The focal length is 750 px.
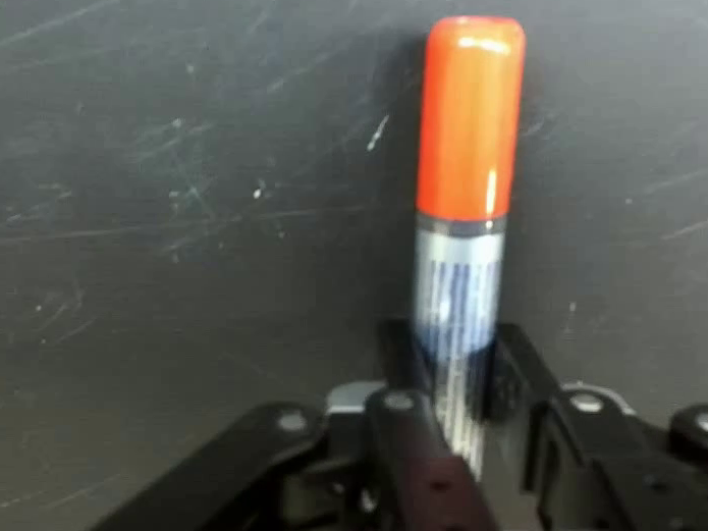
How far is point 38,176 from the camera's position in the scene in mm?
163

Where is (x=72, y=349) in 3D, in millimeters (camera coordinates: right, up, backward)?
(-69, -21, -180)

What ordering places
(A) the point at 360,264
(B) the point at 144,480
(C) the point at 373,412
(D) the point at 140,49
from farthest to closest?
(B) the point at 144,480 > (A) the point at 360,264 > (D) the point at 140,49 > (C) the point at 373,412

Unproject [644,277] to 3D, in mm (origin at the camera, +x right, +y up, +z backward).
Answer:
(69, -3, -181)

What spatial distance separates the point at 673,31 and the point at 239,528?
0.432 ft

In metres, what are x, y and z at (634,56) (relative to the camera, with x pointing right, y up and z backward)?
(0.058, 0.044, -0.161)

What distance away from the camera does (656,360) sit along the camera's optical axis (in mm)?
190

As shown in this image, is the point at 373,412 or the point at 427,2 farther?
the point at 427,2

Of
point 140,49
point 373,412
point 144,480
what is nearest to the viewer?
point 373,412

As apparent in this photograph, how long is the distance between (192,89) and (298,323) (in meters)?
0.060

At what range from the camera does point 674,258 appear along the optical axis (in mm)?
180

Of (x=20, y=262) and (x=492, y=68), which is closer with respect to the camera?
(x=492, y=68)

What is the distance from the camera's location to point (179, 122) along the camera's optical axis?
0.161m

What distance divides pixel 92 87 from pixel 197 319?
0.058 m

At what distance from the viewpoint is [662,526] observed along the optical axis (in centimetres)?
9.1

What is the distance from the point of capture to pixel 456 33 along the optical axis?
0.142m

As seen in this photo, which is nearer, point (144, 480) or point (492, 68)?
point (492, 68)

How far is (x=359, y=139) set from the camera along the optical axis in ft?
0.540

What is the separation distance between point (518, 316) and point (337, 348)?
4.5cm

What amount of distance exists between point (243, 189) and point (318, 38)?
36 millimetres

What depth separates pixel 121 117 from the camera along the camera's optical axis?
0.524 feet

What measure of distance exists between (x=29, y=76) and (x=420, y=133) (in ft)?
0.274

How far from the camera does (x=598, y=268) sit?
7.07 inches
